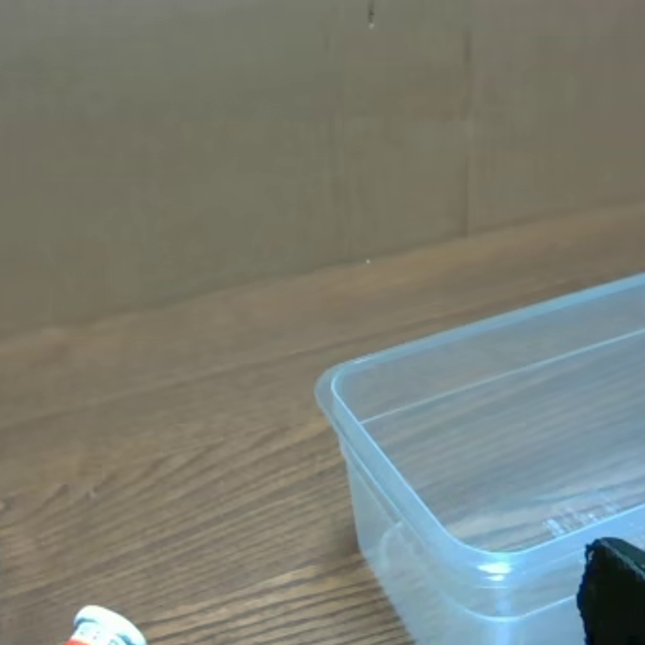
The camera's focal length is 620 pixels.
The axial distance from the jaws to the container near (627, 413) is twenty-three centimetres.
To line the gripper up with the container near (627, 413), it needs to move twenty centimetres right.
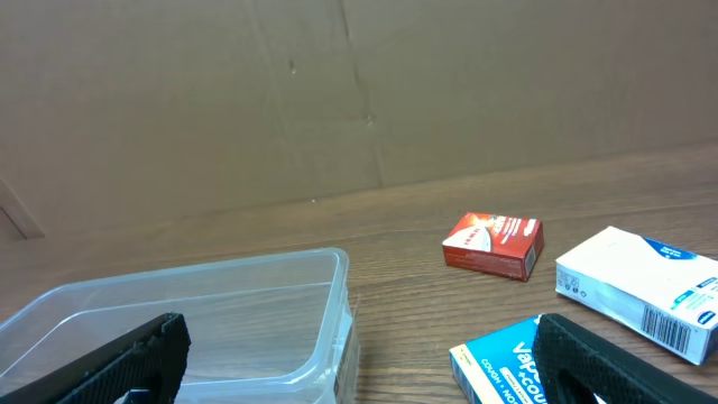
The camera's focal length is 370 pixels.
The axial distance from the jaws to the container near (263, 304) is twenty centimetres.
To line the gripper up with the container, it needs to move nine centimetres left.
